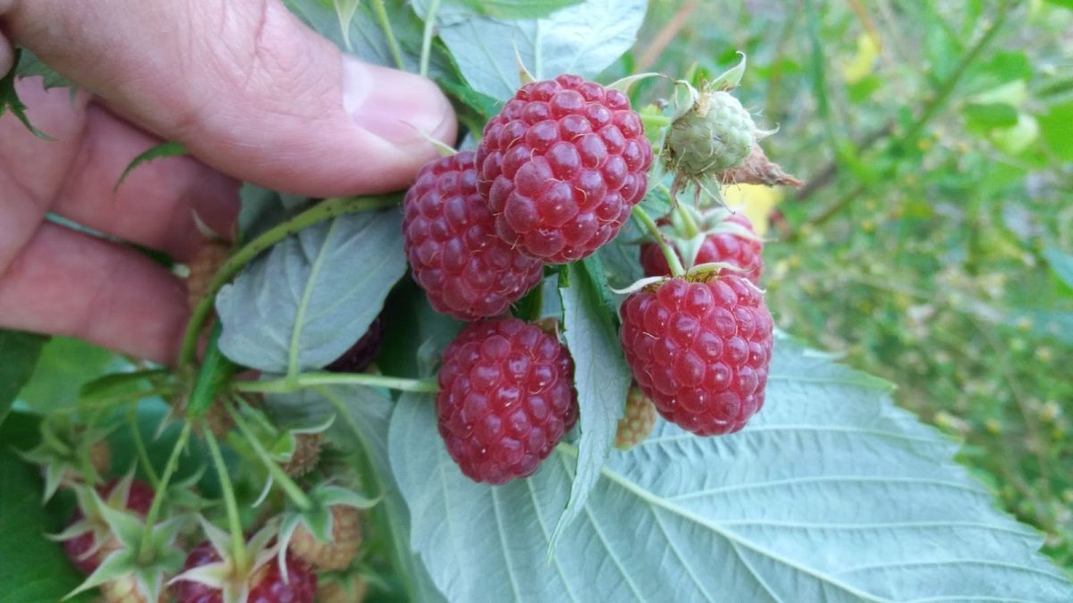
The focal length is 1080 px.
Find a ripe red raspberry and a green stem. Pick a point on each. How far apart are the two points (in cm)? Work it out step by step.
Ripe red raspberry: at (562, 167), depth ≈ 13.0 cm
Green stem: at (263, 245), depth ≈ 16.2 cm
Offset in the image plane ≈ 4.5 cm
Depth offset = 16.2 − 13.0 = 3.2 cm
Straight-line distance = √(offset in the image plane² + depth offset²) = √(4.5² + 3.2²) = 5.5 cm
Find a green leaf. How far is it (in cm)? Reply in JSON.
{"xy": [592, 380], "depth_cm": 14.0}
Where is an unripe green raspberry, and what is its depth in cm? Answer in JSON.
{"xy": [710, 137], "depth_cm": 12.7}
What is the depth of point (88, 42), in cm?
14.1
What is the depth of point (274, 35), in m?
0.154
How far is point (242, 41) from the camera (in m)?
0.152
